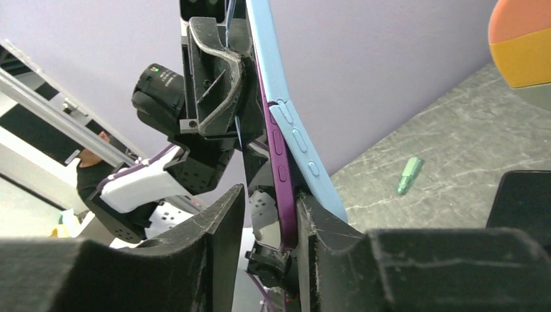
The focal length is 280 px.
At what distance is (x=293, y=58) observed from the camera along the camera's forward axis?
2.078 feet

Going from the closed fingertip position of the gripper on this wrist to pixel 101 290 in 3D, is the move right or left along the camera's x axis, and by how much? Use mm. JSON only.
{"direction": "left", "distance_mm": 17}

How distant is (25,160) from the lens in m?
2.82

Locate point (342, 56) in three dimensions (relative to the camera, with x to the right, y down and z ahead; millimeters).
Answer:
(138, -221, 630)

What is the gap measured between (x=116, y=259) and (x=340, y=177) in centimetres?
71.5

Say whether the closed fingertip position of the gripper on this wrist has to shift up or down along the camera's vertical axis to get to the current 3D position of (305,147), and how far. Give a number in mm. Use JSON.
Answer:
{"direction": "up", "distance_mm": 22}

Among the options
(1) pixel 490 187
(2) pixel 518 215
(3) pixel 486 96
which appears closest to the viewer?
(2) pixel 518 215

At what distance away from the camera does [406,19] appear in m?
0.59

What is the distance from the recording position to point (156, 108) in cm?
30.0

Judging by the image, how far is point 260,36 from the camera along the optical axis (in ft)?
0.48

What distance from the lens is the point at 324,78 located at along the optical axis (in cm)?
65.5

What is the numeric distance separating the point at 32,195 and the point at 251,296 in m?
3.45

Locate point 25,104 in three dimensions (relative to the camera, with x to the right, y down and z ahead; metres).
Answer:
(-0.606, -0.120, 0.662)

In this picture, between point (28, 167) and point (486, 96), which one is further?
point (28, 167)

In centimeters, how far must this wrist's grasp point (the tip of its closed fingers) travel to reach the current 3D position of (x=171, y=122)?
20.6

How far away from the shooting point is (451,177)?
0.49 meters

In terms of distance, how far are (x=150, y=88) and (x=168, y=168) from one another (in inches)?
4.63

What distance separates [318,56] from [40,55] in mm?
674

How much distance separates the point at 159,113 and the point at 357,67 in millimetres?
483

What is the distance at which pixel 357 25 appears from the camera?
23.55 inches

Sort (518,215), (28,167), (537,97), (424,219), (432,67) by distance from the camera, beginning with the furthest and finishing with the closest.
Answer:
(28,167), (432,67), (424,219), (537,97), (518,215)

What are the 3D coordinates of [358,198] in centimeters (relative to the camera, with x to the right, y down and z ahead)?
(17.4, 9.8, 63.1)

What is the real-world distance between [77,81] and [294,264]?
694 millimetres

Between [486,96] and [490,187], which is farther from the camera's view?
[486,96]

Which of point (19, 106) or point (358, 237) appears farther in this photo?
point (19, 106)

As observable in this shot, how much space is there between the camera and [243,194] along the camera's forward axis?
0.462 ft

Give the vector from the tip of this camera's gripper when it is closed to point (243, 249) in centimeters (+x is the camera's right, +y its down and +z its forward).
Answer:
(-6.0, 15.0, 35.0)
